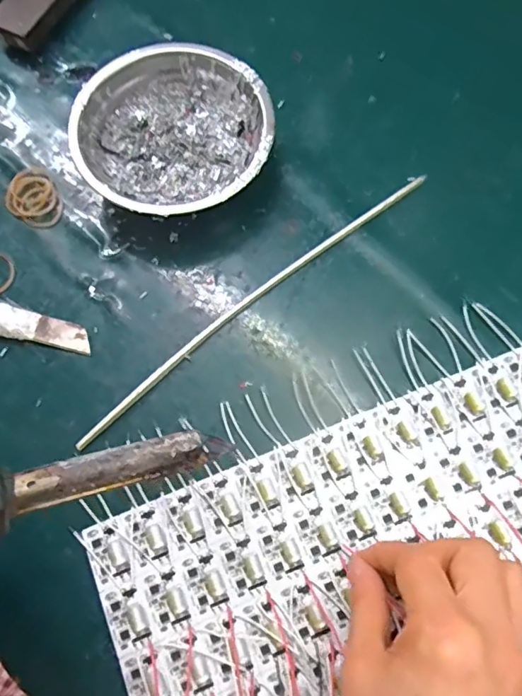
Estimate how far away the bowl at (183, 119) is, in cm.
33.8
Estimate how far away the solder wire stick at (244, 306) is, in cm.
33.2
